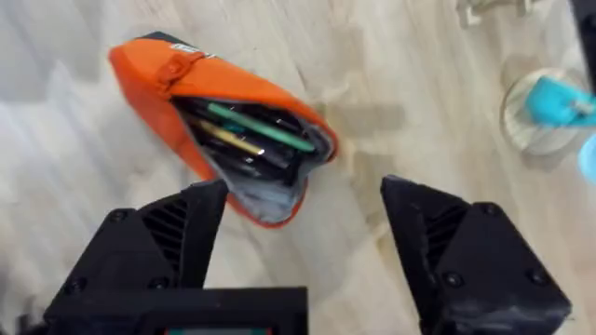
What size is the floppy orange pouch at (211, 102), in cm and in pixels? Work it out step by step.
True span ≈ 21.7 cm
Opposite edges: (140, 37), (305, 188)
Span in pixels = √((305 − 140)² + (188 − 37)²) = 224 px
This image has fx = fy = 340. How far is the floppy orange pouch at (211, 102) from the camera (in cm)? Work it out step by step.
Distance from the camera = focal length × true span ÷ span in pixels = 340 × 21.7 ÷ 224 = 32.9 cm
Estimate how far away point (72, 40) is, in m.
0.35
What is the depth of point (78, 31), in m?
0.35
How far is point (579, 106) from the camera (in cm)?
31.0
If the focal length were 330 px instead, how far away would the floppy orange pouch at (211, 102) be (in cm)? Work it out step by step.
Distance from the camera = focal length × true span ÷ span in pixels = 330 × 21.7 ÷ 224 = 32.0 cm
